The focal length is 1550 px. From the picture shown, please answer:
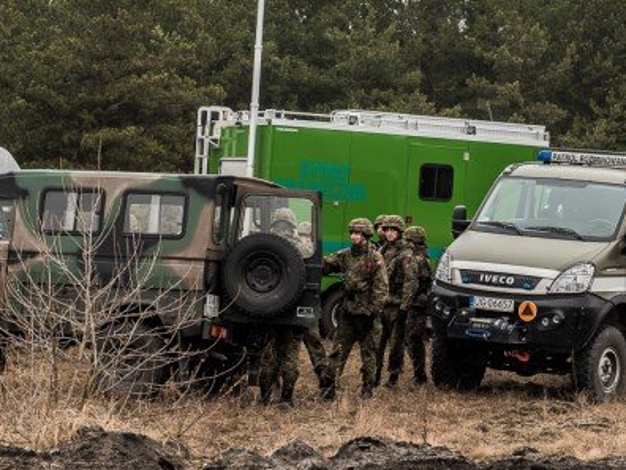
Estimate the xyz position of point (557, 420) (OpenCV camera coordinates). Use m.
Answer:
(2.07, 1.57, 13.11)

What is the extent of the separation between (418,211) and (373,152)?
3.24 feet

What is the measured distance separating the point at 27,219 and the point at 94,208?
629mm

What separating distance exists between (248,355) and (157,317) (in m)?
1.02

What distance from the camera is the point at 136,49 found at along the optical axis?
42633mm

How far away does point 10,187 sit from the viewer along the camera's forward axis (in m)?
13.4

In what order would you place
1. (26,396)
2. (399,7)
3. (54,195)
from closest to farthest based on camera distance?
(26,396)
(54,195)
(399,7)

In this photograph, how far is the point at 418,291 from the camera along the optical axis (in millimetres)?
15514

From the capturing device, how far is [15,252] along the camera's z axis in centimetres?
1327

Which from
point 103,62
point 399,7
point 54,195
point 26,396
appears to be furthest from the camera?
point 399,7

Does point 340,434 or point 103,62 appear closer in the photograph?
point 340,434

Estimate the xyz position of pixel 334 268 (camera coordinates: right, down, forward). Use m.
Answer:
(0.19, 0.30, 13.91)

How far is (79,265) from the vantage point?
13034mm

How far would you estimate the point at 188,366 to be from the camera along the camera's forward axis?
13.1 metres

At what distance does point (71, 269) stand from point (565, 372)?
4717 mm

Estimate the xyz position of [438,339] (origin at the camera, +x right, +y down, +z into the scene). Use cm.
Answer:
(120, 99, 1473)

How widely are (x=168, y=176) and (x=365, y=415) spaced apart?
266cm

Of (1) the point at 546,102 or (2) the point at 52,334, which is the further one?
(1) the point at 546,102

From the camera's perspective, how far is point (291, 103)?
4900 centimetres

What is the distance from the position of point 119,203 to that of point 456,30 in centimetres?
3730

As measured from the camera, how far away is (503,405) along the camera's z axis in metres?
14.1

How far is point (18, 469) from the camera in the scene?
31.1 feet
